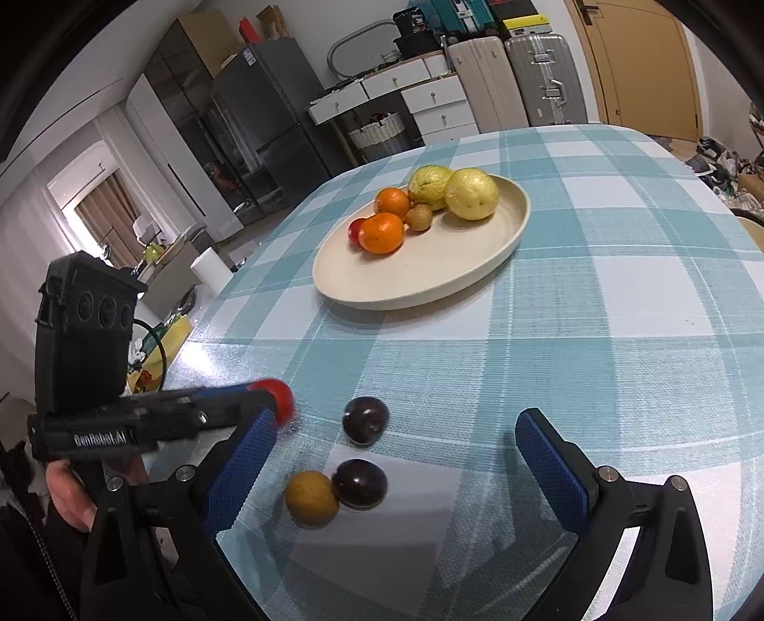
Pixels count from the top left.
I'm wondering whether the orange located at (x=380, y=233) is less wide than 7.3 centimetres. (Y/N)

Y

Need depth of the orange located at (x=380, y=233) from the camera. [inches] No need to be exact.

10

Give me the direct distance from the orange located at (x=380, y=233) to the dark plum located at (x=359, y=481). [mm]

205

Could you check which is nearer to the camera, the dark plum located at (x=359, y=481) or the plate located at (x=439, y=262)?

dark plum

